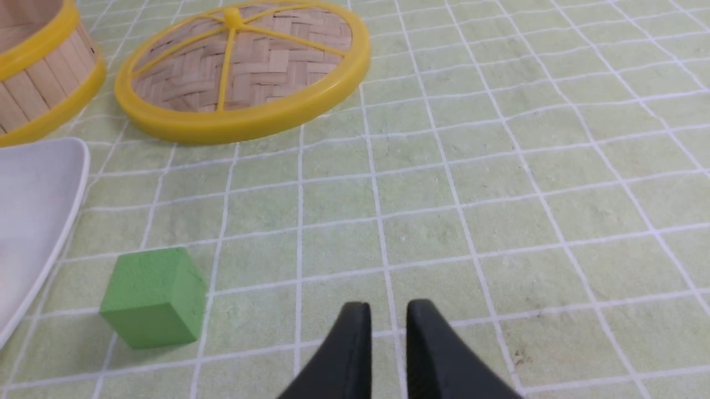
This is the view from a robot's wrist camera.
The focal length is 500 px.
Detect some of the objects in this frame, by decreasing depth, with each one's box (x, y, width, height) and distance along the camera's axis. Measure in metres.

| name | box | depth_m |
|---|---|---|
| yellow woven basket | [0, 0, 106, 147] | 0.410 |
| yellow woven basket lid | [116, 1, 254, 143] | 0.400 |
| white bowl | [0, 138, 90, 210] | 0.350 |
| green cube | [100, 248, 107, 101] | 0.235 |

